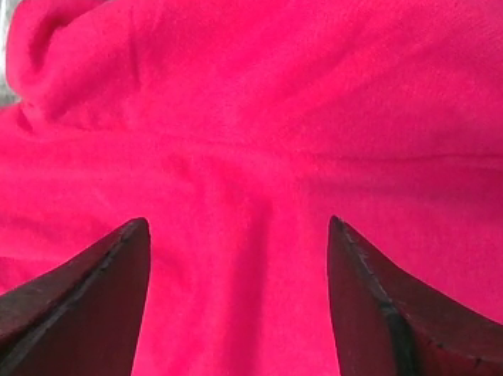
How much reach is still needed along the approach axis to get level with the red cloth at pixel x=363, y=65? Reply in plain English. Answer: Around 0.061 m to go.
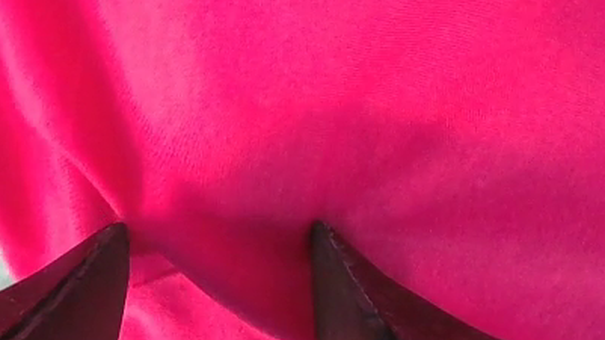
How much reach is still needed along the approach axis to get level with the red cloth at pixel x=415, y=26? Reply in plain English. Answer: Around 0.016 m to go.
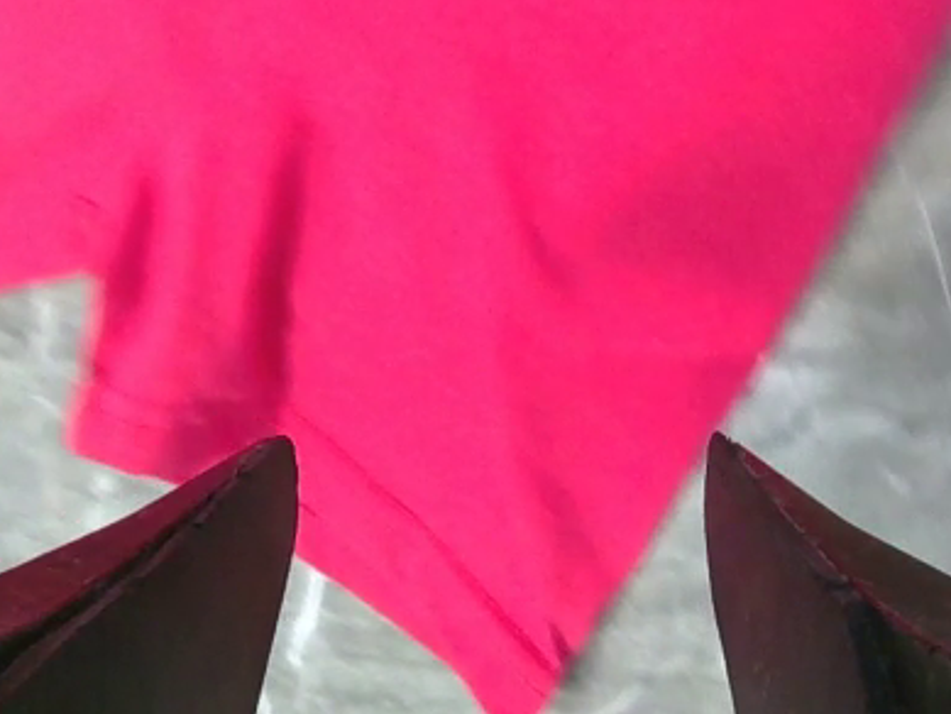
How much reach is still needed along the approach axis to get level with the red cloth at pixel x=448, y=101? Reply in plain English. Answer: Around 0.083 m to go.
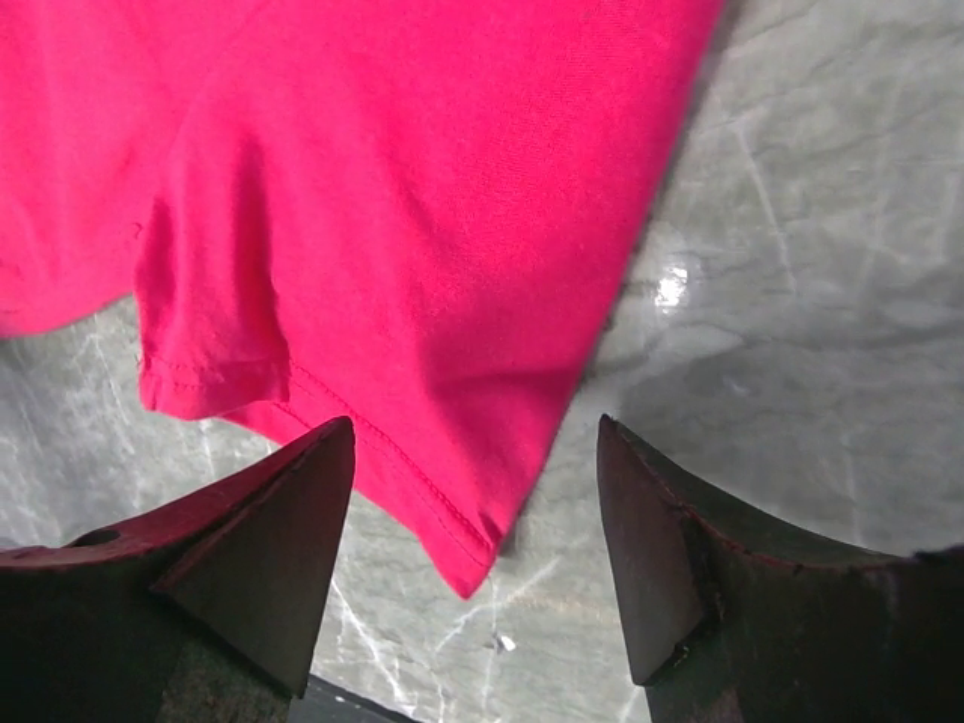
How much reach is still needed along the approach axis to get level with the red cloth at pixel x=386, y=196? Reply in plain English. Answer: Around 0.048 m to go.
